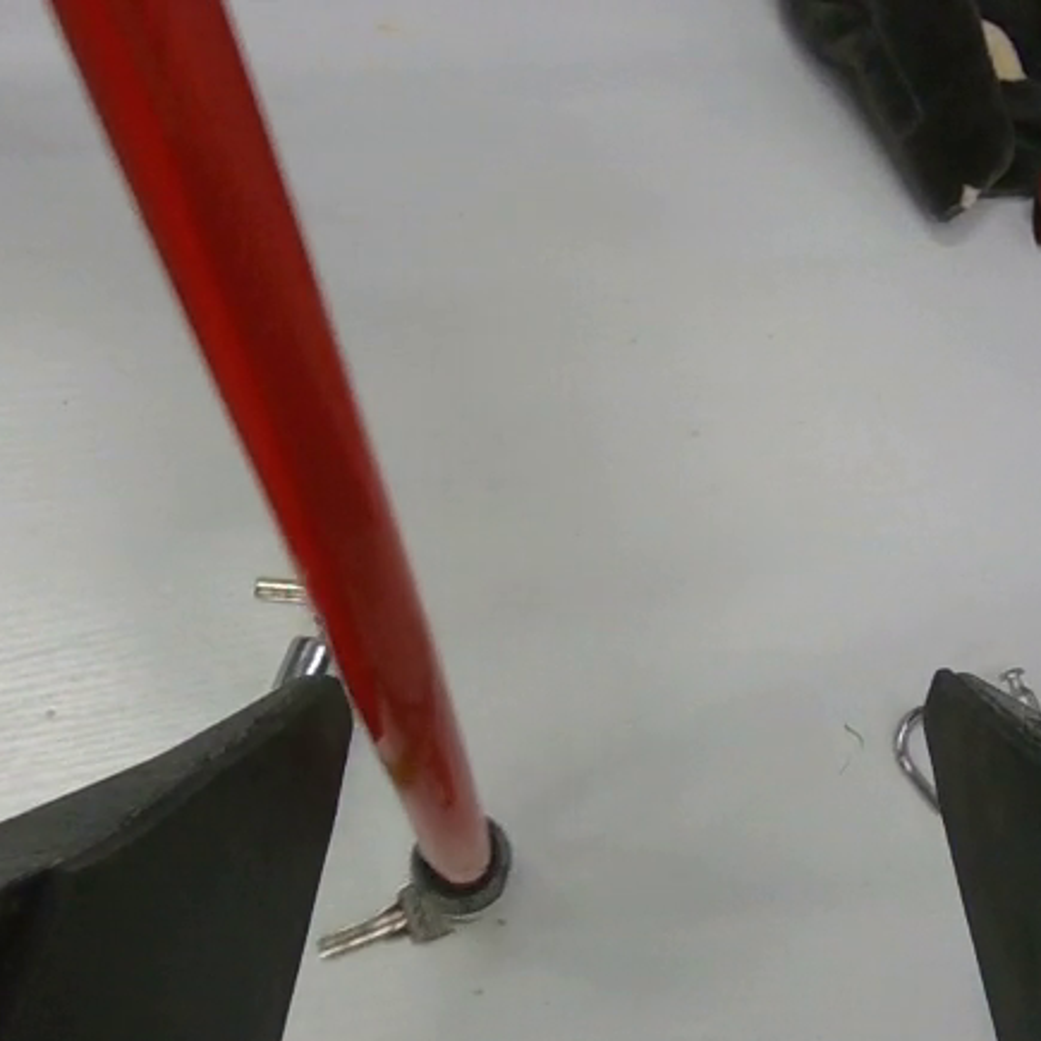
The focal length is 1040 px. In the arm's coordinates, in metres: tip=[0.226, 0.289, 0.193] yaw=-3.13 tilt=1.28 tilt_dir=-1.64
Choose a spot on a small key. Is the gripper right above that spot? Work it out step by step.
Small key: pixel (415, 920)
Where the gripper would land: (472, 853)
Error right in the image ~ -0.015 m
Error up in the image ~ -0.020 m
Image right, in the arm's axes = (cos(yaw), sin(yaw)) = (cos(-3.13), sin(-3.13)) = (-1.000, -0.012)
Image up, in the arm's axes = (-sin(yaw), cos(yaw)) = (0.012, -1.000)
Move = error right * image right + error up * image up = -0.015 * (-1.000, -0.012) + (-0.020) * (0.012, -1.000) = (0.015, 0.020) m
New position = tip + move = (0.226, 0.289) + (0.015, 0.020) = (0.241, 0.309) m
Distance to move = sqrt(0.015**2 + 0.020**2) = 0.025 m
Lined up (within 0.02 m)? 0.025 >= 0.02, so no
